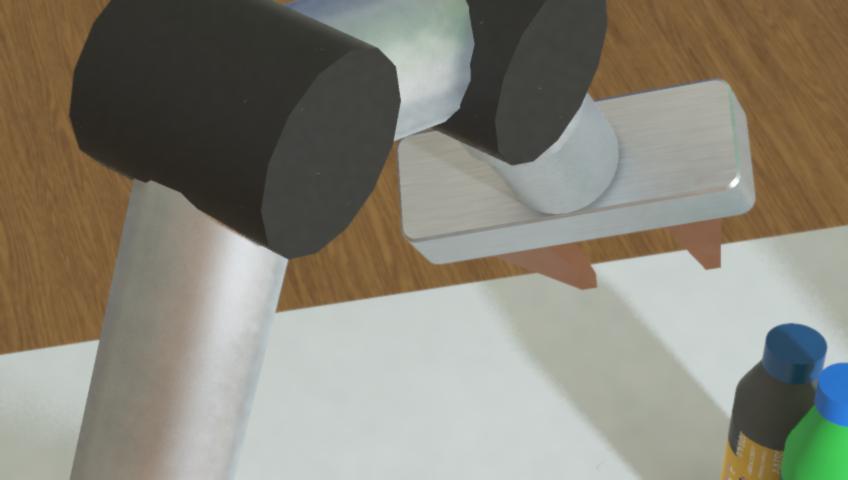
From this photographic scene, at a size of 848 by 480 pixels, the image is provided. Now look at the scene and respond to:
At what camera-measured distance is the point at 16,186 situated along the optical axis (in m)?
2.915

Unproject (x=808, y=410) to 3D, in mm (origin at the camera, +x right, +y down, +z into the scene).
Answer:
(187, 83, 1183)

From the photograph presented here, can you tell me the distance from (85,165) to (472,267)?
19.53 inches

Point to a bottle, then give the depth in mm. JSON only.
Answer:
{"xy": [773, 402], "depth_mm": 1183}

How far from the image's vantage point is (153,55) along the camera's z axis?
2.463ft

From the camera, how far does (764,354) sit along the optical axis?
1183 mm

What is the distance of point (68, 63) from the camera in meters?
3.115

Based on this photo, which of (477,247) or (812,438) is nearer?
(477,247)

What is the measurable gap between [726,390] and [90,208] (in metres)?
1.660

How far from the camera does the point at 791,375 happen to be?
3.852 ft

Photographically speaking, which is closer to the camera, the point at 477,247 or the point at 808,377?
the point at 477,247

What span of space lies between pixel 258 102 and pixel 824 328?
2.308ft

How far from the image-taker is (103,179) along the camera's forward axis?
2.933m

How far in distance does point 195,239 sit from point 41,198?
7.113 feet

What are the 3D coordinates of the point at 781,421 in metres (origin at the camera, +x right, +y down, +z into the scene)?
(0.174, 0.088, 1.184)

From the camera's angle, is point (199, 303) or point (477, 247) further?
point (477, 247)

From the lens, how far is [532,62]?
0.841 meters

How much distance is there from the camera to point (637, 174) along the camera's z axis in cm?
98.8
